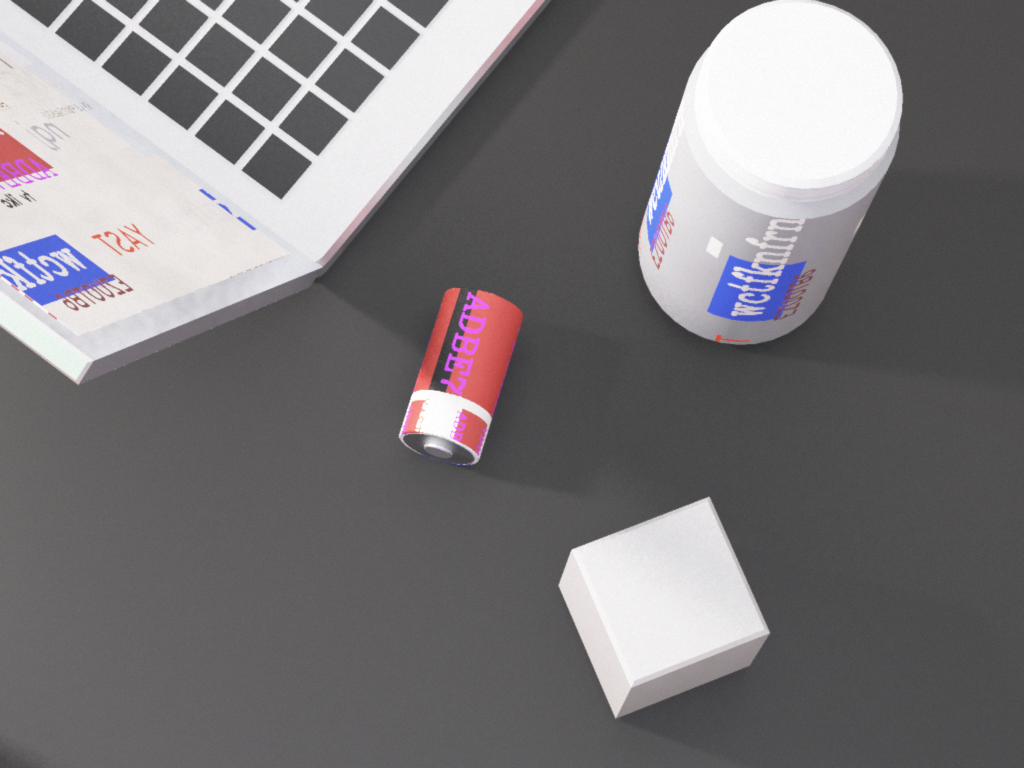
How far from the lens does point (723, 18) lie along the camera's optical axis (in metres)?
1.153

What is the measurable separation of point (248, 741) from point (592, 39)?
26.0 centimetres

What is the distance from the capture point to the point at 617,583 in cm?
104.3

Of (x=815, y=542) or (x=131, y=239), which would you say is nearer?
(x=131, y=239)

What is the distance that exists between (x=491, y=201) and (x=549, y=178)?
2.1 centimetres

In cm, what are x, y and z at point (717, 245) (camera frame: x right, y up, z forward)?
(6.1, 4.1, 103.9)

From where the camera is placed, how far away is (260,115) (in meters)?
1.116

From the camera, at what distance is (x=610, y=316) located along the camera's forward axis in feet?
3.667

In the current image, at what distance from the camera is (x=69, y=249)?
0.982m

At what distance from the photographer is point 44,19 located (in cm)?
112.0

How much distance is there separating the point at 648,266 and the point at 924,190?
10.1 cm

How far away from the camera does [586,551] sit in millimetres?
1045

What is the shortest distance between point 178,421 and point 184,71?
0.114 m

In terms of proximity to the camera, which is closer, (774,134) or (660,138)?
(774,134)

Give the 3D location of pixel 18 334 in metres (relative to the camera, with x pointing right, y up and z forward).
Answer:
(-0.131, 0.013, 0.925)

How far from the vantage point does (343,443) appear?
3.601ft

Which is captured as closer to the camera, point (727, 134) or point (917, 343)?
point (727, 134)

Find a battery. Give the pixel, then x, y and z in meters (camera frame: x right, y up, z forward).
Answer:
(461, 376), at (-0.016, 0.002, 1.080)
